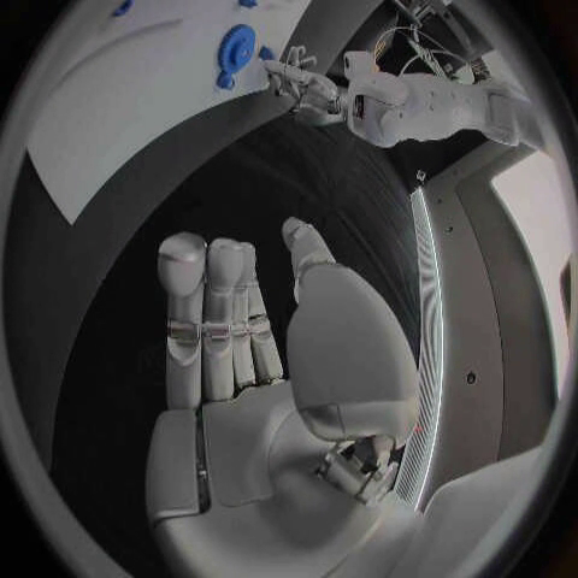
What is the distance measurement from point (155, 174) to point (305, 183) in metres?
0.801

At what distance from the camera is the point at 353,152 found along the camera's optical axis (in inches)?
52.04

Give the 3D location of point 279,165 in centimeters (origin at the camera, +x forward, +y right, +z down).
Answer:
(78.1, -2.4, -53.9)

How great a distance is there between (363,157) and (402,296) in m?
1.262

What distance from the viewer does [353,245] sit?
86.9 cm

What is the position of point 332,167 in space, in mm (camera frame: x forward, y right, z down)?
(1017, 350, -705)

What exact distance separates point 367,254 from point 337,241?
260 millimetres

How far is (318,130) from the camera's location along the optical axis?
43.64 inches

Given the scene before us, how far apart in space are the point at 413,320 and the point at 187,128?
1.515m

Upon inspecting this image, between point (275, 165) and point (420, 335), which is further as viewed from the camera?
point (420, 335)

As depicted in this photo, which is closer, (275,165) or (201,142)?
(201,142)

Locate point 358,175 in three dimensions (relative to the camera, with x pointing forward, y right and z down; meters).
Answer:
(1.198, 0.644, -0.802)

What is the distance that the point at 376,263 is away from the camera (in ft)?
3.095

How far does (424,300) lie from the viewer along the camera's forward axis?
125.8 centimetres

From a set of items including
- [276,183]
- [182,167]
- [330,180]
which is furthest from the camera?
[330,180]

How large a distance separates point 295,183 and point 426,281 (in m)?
1.644

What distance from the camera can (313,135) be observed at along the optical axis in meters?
1.043

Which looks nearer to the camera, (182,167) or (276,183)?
(182,167)

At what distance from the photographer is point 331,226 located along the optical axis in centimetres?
82.4

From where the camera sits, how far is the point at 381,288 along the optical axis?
895 millimetres

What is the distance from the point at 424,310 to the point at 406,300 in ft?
1.416

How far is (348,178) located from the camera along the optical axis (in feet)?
3.558

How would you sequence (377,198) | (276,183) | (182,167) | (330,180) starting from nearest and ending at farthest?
(182,167) → (276,183) → (330,180) → (377,198)
